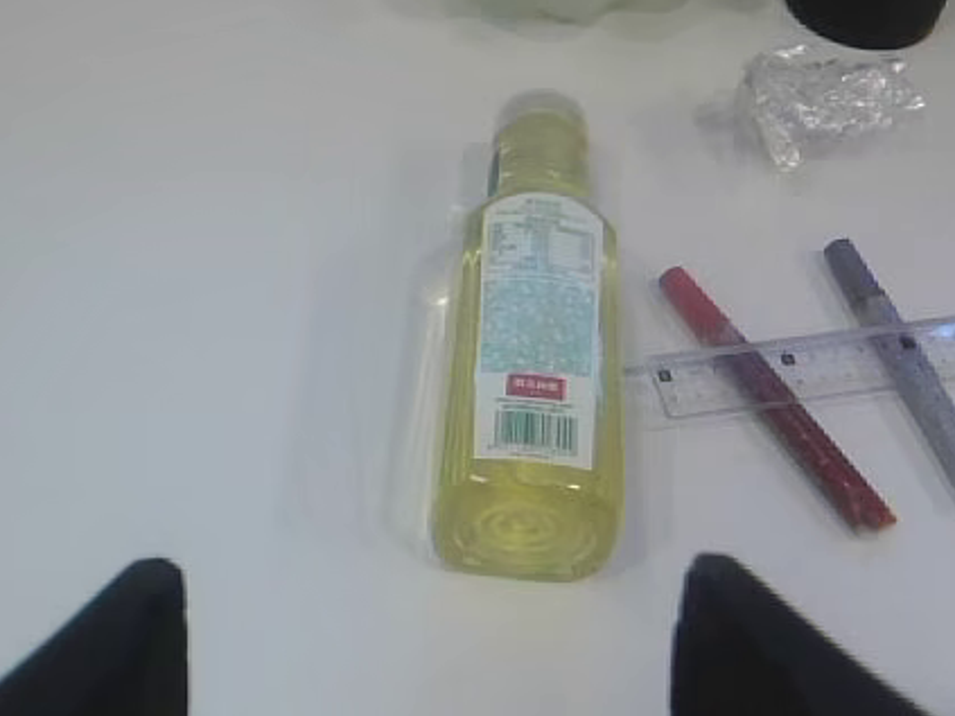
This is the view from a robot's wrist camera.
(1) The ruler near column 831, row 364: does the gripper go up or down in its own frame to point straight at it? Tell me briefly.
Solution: Move the gripper down.
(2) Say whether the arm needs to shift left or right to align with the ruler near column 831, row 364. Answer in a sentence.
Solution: With respect to the fingers, the ruler near column 831, row 364 is located on the right.
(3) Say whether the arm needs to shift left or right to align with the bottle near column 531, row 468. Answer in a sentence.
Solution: With respect to the fingers, the bottle near column 531, row 468 is located on the right.
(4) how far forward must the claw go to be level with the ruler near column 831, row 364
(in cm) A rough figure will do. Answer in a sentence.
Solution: The approach-axis offset between the TCP and the ruler near column 831, row 364 is 30 centimeters.
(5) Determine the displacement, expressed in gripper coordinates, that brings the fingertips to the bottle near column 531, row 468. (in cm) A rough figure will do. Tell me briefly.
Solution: It's 3 centimeters right, 9 centimeters down and 20 centimeters forward.
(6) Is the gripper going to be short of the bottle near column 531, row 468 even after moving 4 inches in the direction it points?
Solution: yep
